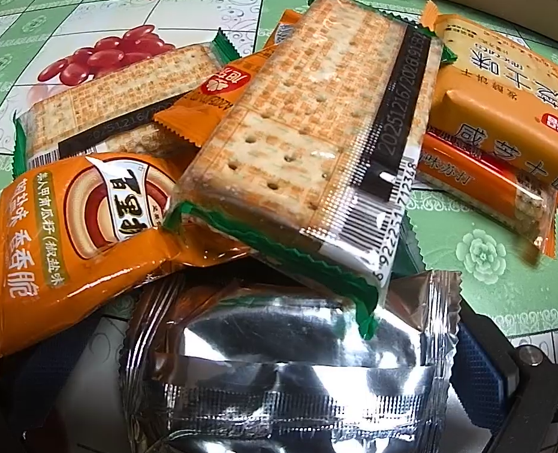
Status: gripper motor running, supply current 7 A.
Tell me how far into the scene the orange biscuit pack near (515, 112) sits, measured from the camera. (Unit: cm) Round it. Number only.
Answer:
11
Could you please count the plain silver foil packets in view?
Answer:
There is one.
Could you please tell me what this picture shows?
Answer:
It shows a pile of individually wrapped snacks, including crackers and orange packets, on a patterned table covering.
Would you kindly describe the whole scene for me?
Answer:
Several wrapped snacks are heaped together, with cracker packs in clear wrappers, shiny orange packets printed with Chinese text and a plain metallic one at the front. They lie on a green and white covering decorated with flowers and red fruit. Dark gripper parts are visible near the lower edges.
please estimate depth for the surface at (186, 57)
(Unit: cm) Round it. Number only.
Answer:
14
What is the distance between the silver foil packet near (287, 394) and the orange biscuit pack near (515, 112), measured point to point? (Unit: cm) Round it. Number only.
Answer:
12
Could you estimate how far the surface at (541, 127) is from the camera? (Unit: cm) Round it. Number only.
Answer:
11
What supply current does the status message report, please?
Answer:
7 A
